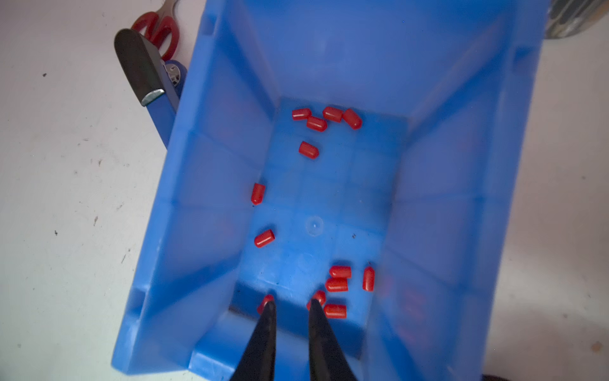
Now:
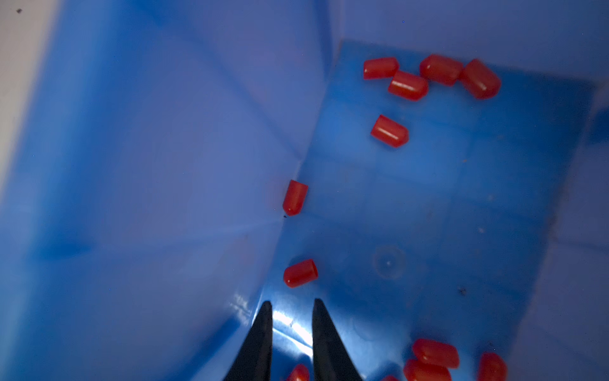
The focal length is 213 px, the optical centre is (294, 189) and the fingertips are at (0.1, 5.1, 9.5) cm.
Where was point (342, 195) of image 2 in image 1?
[286, 189]
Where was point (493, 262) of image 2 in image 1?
[367, 218]
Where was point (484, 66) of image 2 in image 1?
[353, 112]
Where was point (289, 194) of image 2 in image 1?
[254, 191]
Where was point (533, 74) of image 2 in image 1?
[379, 114]
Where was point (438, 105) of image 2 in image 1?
[334, 133]
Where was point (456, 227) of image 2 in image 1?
[348, 201]
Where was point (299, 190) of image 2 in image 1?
[260, 188]
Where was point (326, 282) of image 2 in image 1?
[280, 242]
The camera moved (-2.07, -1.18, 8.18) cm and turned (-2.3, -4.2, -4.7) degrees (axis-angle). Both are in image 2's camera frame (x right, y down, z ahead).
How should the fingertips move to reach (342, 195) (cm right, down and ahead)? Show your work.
Match in image 1: (286, 189)
Lens distortion: small
Corrected for the turn = (286, 189) rotated by (2.3, 4.2, 4.7) degrees = (302, 180)
Shift in x = 302 − 342 = -40 px
Pixels from centre = 302 − 294 = 8 px
Depth = (focal length × move right − pixels from centre × move ahead) / shift = (213 × (-2.07) − 8 × 8.18) / (-40) = (-440.91 − 65.44) / (-40) = -506.35 / (-40) = 12.7 cm
Right of the camera = (x − centre x) × depth / focal length = (342 − 294) × 12.7 / 213 = 2.9 cm
Down from the camera = (y − centre y) × depth / focal length = (195 − 189) × 12.7 / 213 = 0.4 cm
Offset = (right, down, depth) − fingertips = (2.9, 0.4, 12.7) − (0.1, 5.1, 9.5) = (2.8, -4.7, 3.2) cm
Is that point where the fingertips would close? no
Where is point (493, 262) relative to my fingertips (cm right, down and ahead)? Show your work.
Match in image 1: (367, 218)
Lens distortion: small
Corrected for the turn = (367, 218) rotated by (2.3, 4.2, 4.7) degrees = (382, 217)
Shift in x = 382 − 493 = -111 px
Pixels from centre = 382 − 294 = 88 px
Depth = (focal length × move right − pixels from centre × move ahead) / shift = (213 × (-2.07) − 88 × 8.18) / (-111) = (-440.91 − 719.84) / (-111) = -1160.75 / (-111) = 10.5 cm
Right of the camera ≈ 9.8 cm
Down from the camera ≈ 3.3 cm
Offset = (right, down, depth) − fingertips = (9.8, 3.3, 10.5) − (0.1, 5.1, 9.5) = (9.7, -1.8, 1.0) cm
Is that point where the fingertips would close? no
